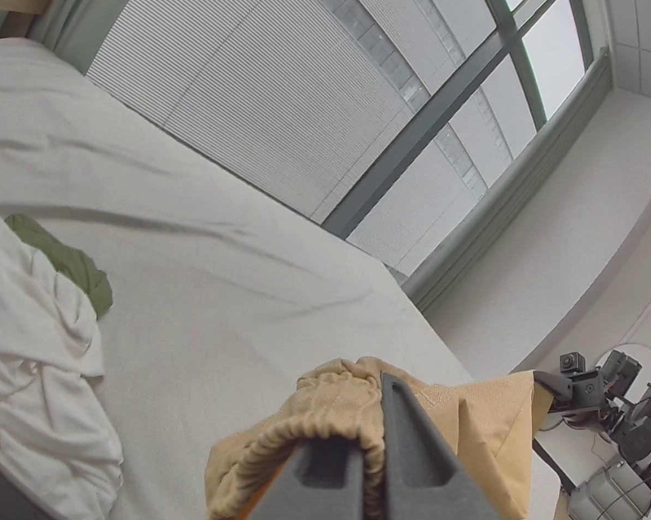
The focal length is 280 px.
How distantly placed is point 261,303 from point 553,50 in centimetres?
244.9

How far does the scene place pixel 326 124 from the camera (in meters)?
1.24

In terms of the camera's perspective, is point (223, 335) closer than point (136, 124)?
Yes

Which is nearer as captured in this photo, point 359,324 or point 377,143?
point 359,324

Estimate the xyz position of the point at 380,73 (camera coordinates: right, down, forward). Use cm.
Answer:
(24.2, -88.8, 116.4)

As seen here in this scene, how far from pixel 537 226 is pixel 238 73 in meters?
2.11

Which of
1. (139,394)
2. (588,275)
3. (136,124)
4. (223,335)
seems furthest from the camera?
(588,275)

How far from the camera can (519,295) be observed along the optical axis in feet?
5.59

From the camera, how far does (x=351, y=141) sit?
1.34 meters

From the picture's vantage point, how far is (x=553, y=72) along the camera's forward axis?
1406 millimetres

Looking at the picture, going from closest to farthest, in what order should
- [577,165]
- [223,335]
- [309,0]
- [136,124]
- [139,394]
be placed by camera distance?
[139,394] < [223,335] < [136,124] < [309,0] < [577,165]

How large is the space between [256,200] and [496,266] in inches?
68.37

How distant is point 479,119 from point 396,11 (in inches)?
32.18

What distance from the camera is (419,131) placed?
1.33m

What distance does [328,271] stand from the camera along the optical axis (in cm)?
96.4

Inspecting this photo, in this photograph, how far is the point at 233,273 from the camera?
0.58m

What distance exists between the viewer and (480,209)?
1672mm

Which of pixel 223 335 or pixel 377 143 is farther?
pixel 377 143

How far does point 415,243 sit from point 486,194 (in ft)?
1.96

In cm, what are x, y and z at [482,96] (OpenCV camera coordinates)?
(90.1, -95.6, 133.0)

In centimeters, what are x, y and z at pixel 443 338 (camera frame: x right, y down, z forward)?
(86.1, 60.2, 196.5)

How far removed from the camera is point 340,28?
0.98 m

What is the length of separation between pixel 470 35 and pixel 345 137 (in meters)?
0.96
